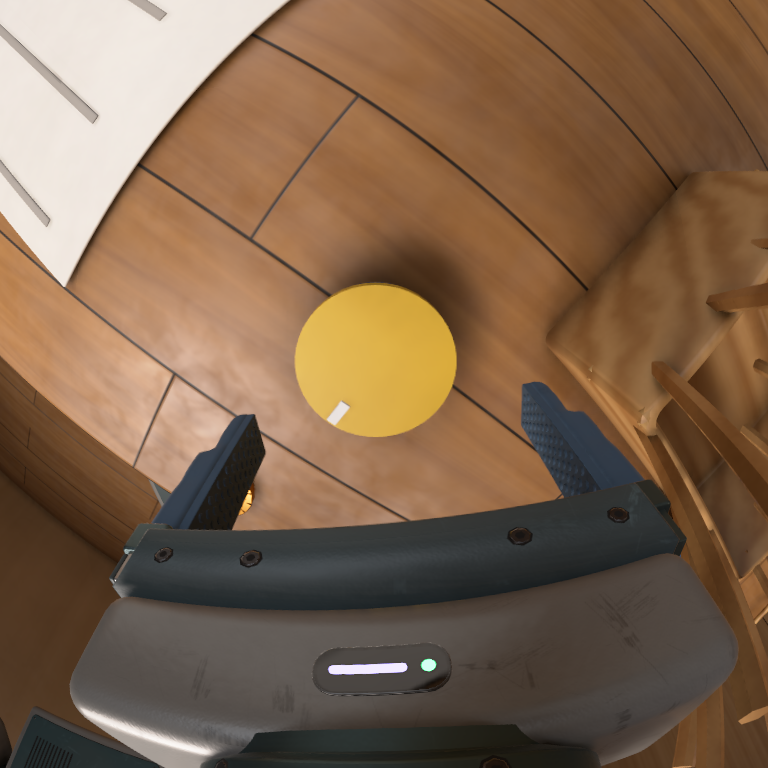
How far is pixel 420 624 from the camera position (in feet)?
0.169

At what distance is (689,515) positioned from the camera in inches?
4.22

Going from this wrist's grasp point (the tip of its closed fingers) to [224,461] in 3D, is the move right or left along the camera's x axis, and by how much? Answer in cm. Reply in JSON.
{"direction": "left", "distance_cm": 5.7}

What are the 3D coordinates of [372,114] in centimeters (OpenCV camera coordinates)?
(-0.7, -17.1, 21.4)

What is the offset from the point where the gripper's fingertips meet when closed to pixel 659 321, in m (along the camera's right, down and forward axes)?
(0.146, -0.049, 0.015)

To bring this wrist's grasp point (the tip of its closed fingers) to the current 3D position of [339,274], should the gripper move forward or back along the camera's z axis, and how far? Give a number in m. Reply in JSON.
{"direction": "forward", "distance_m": 0.093}

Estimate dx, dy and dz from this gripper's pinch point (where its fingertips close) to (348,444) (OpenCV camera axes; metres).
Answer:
(-0.030, 0.032, 0.144)

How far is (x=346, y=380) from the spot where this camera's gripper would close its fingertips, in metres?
0.085

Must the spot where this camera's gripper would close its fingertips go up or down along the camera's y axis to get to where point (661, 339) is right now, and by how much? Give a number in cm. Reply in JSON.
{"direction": "up", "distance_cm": 3.8}

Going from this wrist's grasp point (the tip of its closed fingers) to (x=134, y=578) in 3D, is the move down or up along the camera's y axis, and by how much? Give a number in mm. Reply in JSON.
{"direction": "down", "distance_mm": 24}

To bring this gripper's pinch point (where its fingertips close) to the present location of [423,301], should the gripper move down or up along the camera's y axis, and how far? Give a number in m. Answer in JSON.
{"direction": "up", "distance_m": 0.062}

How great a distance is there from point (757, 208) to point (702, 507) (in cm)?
18.3

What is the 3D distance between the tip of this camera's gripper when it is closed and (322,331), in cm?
8.9

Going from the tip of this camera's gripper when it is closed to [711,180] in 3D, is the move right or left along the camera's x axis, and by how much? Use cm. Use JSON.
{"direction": "right", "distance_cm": 23.2}

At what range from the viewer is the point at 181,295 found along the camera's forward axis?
257 millimetres

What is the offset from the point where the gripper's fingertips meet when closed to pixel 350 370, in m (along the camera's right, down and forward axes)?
(-0.022, -0.023, 0.077)

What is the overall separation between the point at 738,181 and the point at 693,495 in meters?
0.206

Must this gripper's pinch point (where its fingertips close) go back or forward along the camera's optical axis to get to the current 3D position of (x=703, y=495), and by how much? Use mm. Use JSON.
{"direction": "forward", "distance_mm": 153}

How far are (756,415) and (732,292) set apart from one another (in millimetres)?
313

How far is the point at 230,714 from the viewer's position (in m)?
0.038
